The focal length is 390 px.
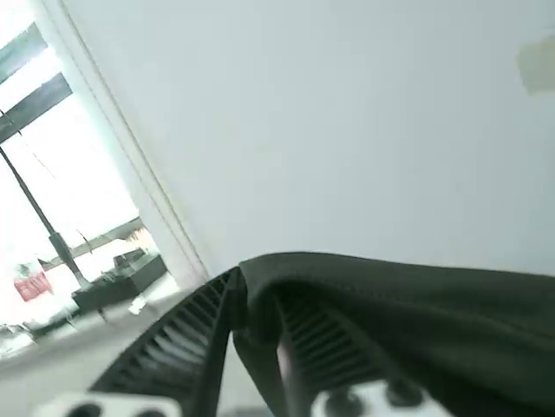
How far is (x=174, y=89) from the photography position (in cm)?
70.8

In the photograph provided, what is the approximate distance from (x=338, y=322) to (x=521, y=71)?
0.62 m

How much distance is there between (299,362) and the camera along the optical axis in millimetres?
89

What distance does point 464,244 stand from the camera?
65.8 centimetres

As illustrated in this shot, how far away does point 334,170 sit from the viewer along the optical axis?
67.9 cm

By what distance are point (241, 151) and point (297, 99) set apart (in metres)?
0.14

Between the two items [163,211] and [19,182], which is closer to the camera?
[163,211]

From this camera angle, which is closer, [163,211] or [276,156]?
[276,156]

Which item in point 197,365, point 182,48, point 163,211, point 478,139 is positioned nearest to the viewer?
point 197,365

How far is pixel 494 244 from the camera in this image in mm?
645

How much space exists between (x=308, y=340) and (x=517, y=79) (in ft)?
2.07

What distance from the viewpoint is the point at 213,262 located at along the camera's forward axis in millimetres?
789

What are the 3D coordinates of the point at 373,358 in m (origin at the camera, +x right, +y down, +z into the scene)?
(0.022, 0.033, 0.088)

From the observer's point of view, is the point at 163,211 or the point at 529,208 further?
the point at 163,211

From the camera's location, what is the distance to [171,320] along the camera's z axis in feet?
0.34

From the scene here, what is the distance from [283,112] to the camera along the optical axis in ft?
2.21

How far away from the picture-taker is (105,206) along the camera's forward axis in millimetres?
2318

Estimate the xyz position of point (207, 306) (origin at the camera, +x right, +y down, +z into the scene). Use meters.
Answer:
(-0.019, 0.027, 0.110)

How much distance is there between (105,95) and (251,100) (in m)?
0.28

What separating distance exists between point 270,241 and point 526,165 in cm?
44.0

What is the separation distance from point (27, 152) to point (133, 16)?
6.882ft

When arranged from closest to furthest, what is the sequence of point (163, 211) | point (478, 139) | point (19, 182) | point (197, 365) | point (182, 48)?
point (197, 365) < point (478, 139) < point (182, 48) < point (163, 211) < point (19, 182)

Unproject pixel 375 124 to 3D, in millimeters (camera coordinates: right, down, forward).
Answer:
(162, -138, 642)
